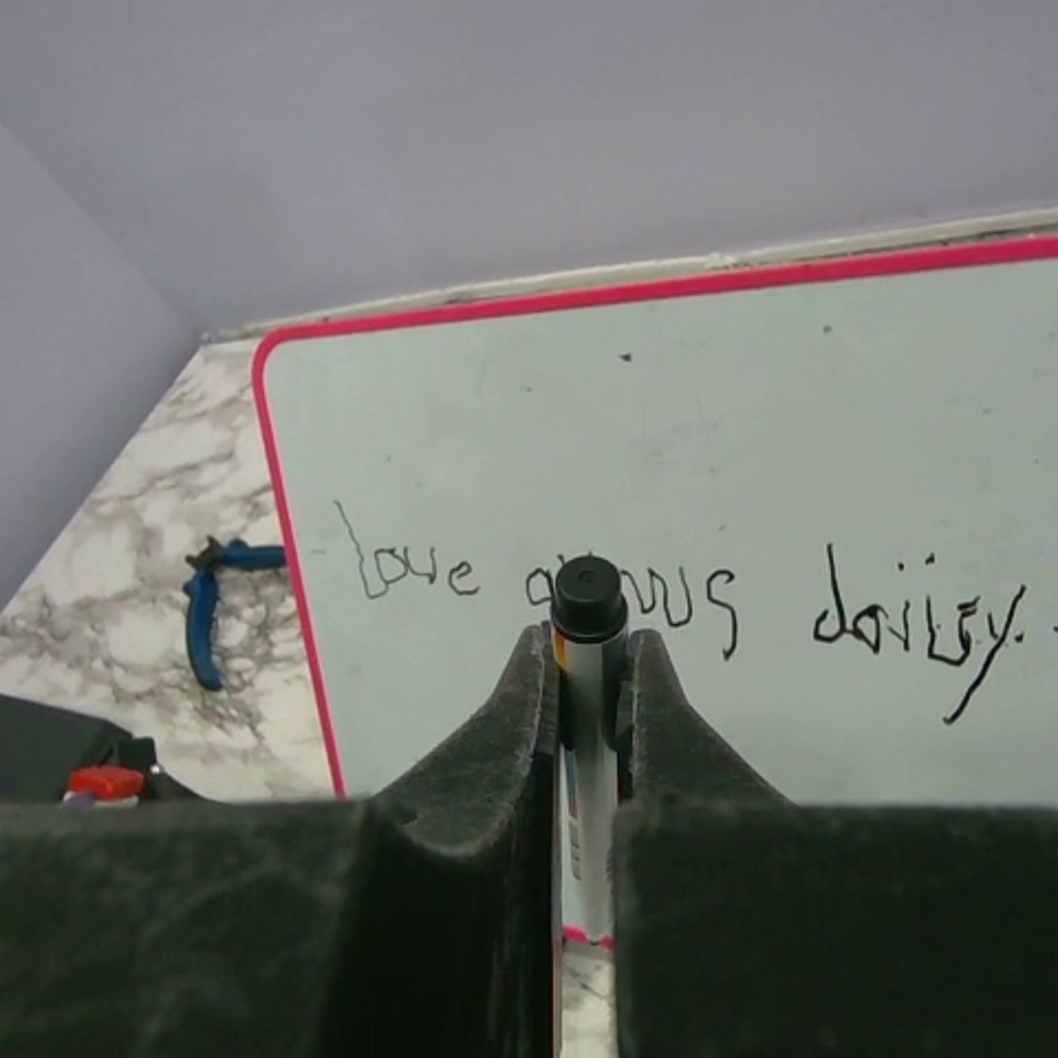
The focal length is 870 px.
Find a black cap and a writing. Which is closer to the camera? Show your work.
Black cap: pixel (587, 600), depth ≈ 11.2 cm
Writing: pixel (878, 627), depth ≈ 28.8 cm
Compare the depths: 11.2 < 28.8
Answer: black cap
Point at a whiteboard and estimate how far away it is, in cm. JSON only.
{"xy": [858, 474], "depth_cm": 27.8}
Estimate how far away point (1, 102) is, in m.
0.770
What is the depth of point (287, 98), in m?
0.696
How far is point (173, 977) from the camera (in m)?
0.033
